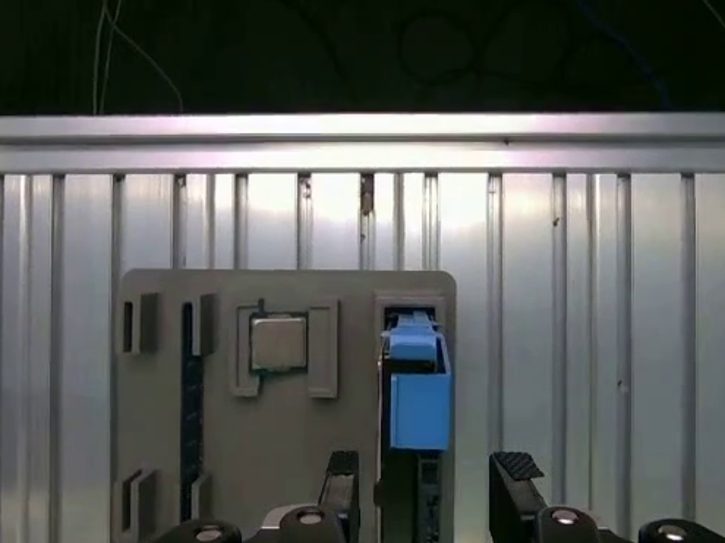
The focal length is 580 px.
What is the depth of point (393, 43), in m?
1.199
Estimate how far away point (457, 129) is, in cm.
36.3
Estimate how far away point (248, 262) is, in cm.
36.7
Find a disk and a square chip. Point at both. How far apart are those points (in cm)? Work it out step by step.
Disk: at (416, 390), depth ~ 20.3 cm
Square chip: at (279, 344), depth ~ 34.7 cm
Gap across the image ~ 7.5 cm
Depth gap = 34.7 - 20.3 = 14.4 cm
Distance = sqrt(gap across the image**2 + depth gap**2) = sqrt(7.5**2 + 14.4**2) = 16.2 cm
